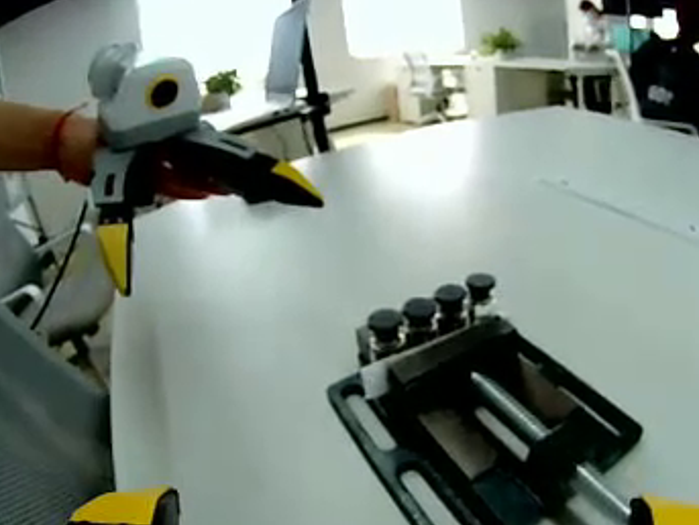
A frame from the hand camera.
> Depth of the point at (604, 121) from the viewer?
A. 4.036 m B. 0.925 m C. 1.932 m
B
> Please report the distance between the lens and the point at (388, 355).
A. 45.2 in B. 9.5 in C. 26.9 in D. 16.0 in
B
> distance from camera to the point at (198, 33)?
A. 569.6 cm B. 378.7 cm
B
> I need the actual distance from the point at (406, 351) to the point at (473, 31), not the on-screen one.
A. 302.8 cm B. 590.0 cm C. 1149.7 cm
B
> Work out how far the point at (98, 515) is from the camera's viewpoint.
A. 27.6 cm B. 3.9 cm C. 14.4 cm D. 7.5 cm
D
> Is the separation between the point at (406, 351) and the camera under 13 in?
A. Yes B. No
A
